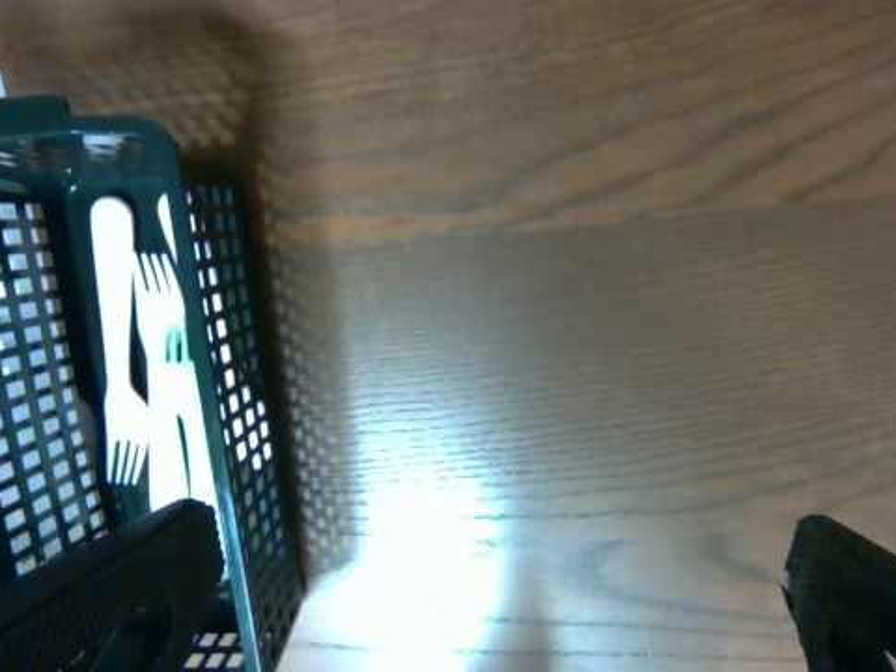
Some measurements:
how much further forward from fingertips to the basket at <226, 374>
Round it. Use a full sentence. The remaining forward travel before the fingers are even with the basket at <226, 374> is 17 centimetres.
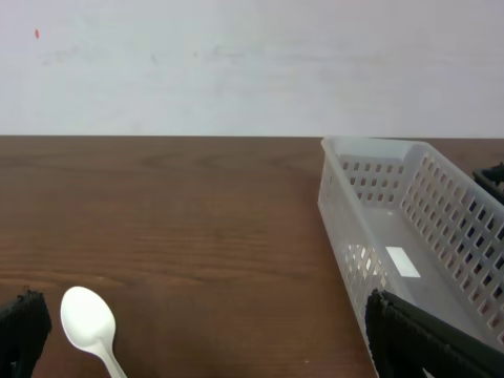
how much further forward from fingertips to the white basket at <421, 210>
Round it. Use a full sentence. The remaining forward travel before the fingers are even with the white basket at <421, 210> is 27 centimetres.
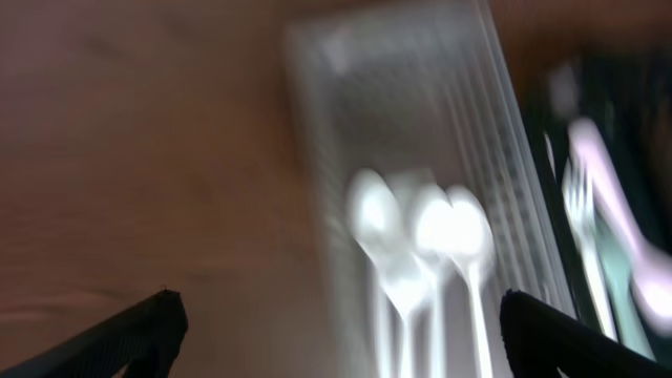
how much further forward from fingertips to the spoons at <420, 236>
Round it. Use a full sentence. The remaining forward travel before the fingers are even with the spoons at <420, 236> is 17 centimetres.
